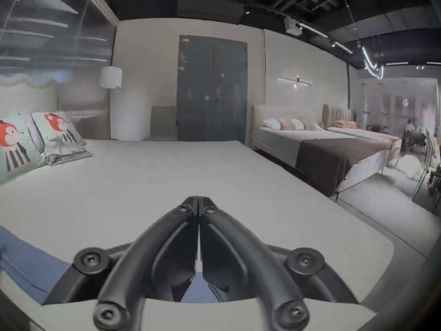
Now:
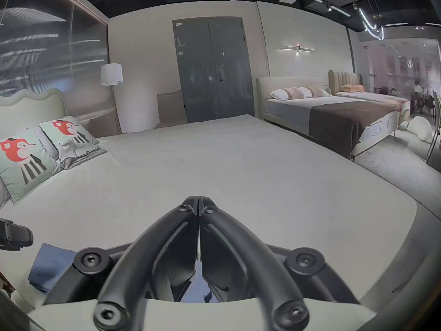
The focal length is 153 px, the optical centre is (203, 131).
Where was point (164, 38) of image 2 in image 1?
[168, 51]
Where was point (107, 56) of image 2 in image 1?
[110, 57]
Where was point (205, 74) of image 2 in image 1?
[202, 93]
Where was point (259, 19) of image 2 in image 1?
[264, 47]
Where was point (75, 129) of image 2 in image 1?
[65, 126]
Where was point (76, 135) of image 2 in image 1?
[65, 132]
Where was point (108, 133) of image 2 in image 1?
[97, 136]
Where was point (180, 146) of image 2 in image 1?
[165, 165]
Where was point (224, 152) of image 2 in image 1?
[208, 178]
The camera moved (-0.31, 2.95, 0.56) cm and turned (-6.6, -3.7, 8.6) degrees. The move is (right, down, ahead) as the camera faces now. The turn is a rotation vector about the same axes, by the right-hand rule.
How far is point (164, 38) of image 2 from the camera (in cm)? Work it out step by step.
Match in image 1: (168, 51)
Lens distortion: too large to triangulate
Depth by eye ≈ 254.2 cm
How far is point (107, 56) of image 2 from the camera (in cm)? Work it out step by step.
Match in image 1: (110, 57)
Lens distortion: too large to triangulate
Depth by eye ≈ 241.8 cm
